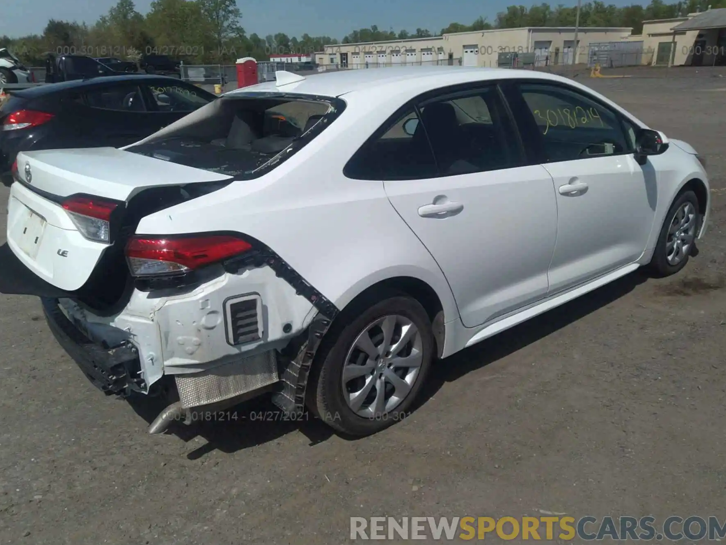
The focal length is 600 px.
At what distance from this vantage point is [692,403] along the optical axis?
11.2ft

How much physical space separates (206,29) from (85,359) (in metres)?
71.7

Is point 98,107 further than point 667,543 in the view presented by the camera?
Yes

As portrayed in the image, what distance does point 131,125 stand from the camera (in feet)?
25.9

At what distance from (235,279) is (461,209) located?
1.33 meters

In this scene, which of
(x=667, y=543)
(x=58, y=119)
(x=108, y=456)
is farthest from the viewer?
(x=58, y=119)

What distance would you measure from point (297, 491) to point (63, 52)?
5377 centimetres

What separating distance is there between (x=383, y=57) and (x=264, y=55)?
583 inches

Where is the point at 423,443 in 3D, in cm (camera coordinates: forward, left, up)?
(314, -31, -89)

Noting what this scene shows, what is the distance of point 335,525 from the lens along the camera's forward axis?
2623 mm

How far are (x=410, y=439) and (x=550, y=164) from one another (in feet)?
6.21

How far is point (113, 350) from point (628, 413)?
2689mm

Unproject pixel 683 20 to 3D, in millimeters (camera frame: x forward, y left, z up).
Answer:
(61884, -32981, 25856)

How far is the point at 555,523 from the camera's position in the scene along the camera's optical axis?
2.61 meters

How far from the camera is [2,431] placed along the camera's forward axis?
3.26 metres

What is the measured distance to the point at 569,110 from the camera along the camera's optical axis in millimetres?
4279

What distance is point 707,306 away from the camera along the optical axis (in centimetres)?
463

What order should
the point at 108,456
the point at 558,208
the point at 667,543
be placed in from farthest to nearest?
the point at 558,208 → the point at 108,456 → the point at 667,543

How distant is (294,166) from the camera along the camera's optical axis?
8.91 feet

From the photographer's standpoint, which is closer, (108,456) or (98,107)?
(108,456)

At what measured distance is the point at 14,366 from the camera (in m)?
3.90

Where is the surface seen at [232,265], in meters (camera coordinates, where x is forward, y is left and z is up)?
(2.49, 0.54, 0.03)

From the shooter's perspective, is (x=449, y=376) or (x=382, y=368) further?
(x=449, y=376)
